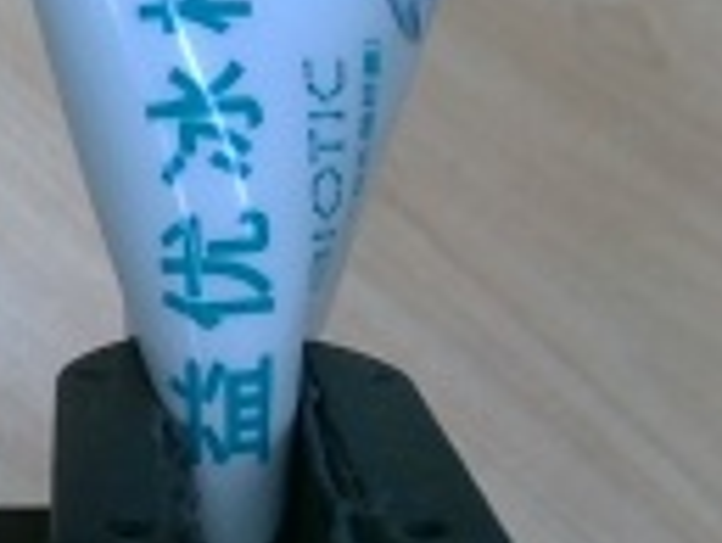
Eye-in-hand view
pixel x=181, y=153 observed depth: 8 cm
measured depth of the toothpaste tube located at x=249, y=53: 8 cm
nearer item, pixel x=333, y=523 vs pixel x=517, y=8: pixel x=333, y=523
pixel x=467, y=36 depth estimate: 26 cm
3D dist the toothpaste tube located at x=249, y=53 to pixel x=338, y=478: 3 cm
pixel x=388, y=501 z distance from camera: 8 cm
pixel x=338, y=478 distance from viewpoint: 8 cm
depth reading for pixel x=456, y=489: 8 cm
